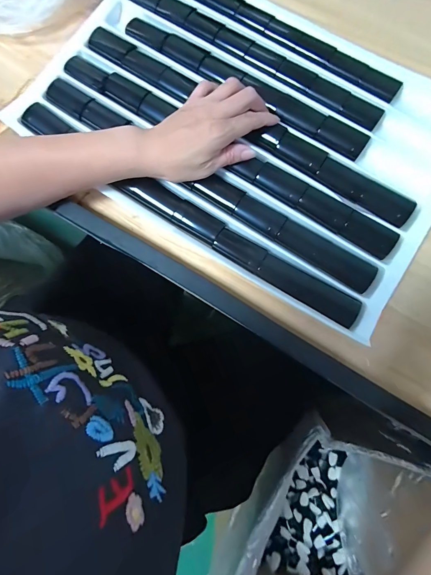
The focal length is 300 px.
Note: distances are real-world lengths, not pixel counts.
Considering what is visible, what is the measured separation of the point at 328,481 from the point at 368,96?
0.933 m

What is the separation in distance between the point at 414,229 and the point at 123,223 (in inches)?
13.49

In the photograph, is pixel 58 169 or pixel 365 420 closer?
pixel 58 169

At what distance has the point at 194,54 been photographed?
35.1 centimetres

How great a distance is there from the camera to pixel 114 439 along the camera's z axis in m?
0.237

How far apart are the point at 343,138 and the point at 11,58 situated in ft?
1.518

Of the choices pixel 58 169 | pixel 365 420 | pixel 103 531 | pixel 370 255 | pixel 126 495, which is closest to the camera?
pixel 103 531

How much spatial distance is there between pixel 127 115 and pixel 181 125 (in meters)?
0.100

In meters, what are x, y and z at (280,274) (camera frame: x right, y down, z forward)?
(0.074, -0.018, 0.339)

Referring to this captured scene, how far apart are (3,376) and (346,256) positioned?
1.108ft

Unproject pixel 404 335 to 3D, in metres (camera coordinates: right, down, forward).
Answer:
(0.209, 0.049, 0.340)

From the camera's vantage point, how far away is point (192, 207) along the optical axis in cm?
34.6

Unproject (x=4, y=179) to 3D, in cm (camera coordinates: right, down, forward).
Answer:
(-21.5, -11.2, 29.1)

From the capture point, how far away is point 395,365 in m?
0.333

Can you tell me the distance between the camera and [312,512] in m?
0.894

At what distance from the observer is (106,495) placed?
0.214 meters

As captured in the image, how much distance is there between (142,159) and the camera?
30.5 cm

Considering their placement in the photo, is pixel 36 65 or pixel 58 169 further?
pixel 36 65

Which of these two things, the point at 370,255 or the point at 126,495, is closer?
the point at 126,495

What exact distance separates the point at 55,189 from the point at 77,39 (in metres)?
0.224

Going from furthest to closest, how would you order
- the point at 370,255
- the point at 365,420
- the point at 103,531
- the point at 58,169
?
1. the point at 365,420
2. the point at 370,255
3. the point at 58,169
4. the point at 103,531

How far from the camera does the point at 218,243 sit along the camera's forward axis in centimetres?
34.3

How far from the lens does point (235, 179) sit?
34.6 cm
